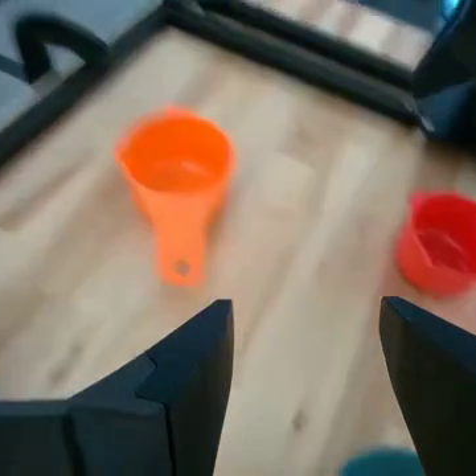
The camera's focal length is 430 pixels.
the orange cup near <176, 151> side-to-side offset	0.09 metres to the left.
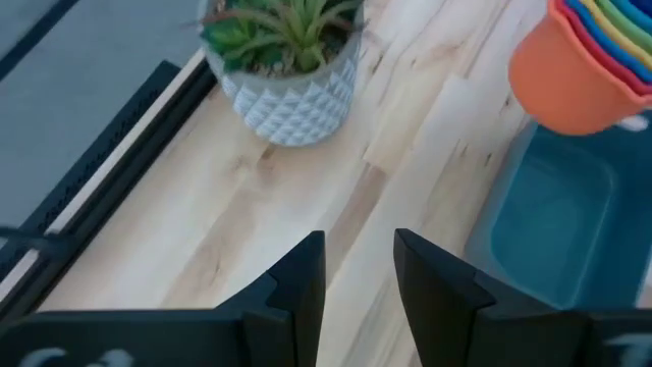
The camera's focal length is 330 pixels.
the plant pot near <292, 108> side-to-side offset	0.04 metres to the left.
